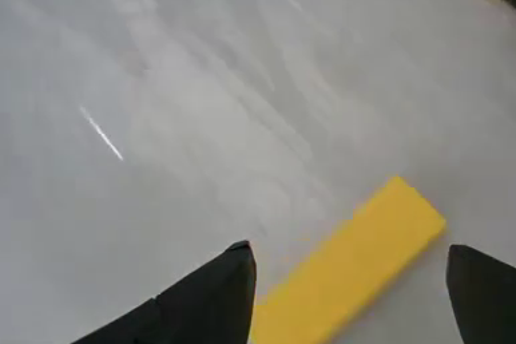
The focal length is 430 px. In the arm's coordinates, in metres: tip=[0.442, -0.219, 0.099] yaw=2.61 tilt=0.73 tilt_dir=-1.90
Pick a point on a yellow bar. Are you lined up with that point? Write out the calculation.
Yellow bar: pixel (344, 275)
Going straight down, the gripper lands at: (373, 298)
Gap right in the image ≈ -0.012 m
Gap up in the image ≈ 0.010 m
Image right, in the arm's axes = (cos(yaw), sin(yaw)) = (cos(2.61), sin(2.61)) = (-0.862, 0.507)
Image up, in the arm's axes = (-sin(yaw), cos(yaw)) = (-0.507, -0.862)
Move = gap right × image right + gap up × image up = -0.012 × (-0.862, 0.507) + 0.010 × (-0.507, -0.862) = (0.005, -0.015) m
Goal = tip + move = (0.442, -0.219) + (0.005, -0.015) = (0.447, -0.234) m
Distance to move = √(0.005² + (-0.015)²) = 0.016 m
Lined up (within 0.02 m)? 0.016 < 0.02, so yes
